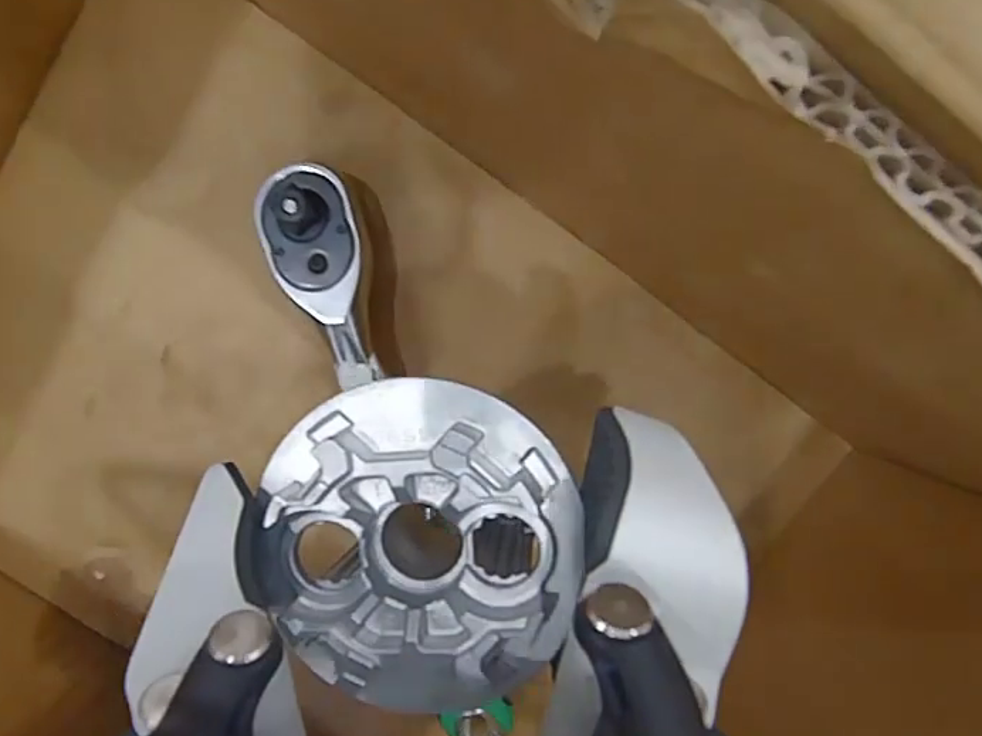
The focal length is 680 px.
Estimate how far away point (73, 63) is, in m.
0.21
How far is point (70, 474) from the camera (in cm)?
24.5
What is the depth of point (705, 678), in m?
0.08
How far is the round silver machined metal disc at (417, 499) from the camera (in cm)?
11.2
